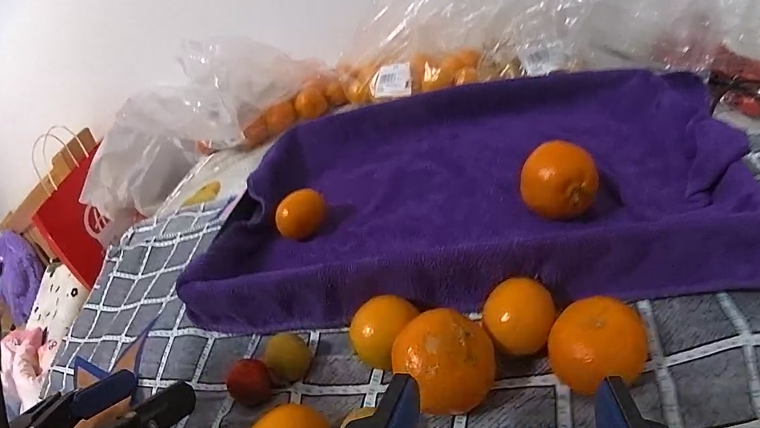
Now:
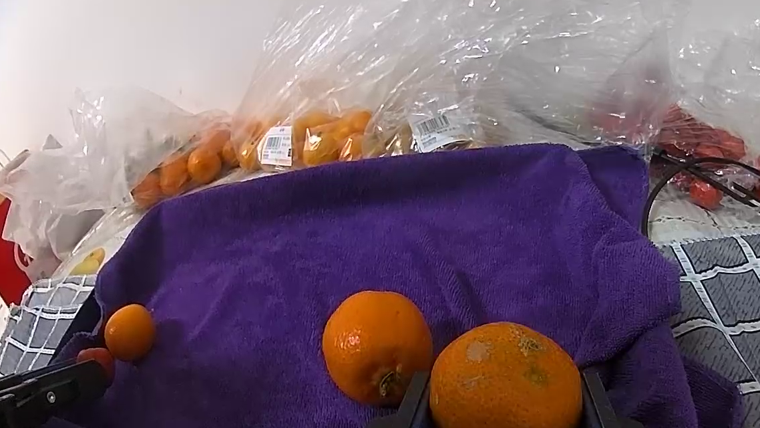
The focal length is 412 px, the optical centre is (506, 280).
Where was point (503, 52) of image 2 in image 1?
[594, 1]
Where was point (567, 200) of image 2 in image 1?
[658, 102]
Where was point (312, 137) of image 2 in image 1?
[431, 69]
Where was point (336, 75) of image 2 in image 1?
[443, 21]
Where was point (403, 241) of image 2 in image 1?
[537, 134]
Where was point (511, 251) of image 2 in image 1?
[622, 138]
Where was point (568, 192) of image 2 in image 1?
[658, 98]
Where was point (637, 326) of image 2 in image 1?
[725, 161]
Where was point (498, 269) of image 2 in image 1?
[616, 148]
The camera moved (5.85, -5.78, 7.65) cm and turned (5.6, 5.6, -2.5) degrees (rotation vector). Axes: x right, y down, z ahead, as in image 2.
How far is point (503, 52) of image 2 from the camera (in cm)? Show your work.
Match in image 1: (594, 1)
Lens distortion: too large to triangulate
Depth by eye ≈ 24.8 cm
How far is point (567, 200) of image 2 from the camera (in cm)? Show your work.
Match in image 1: (658, 102)
Lens distortion: too large to triangulate
Depth by eye ≈ 21.9 cm
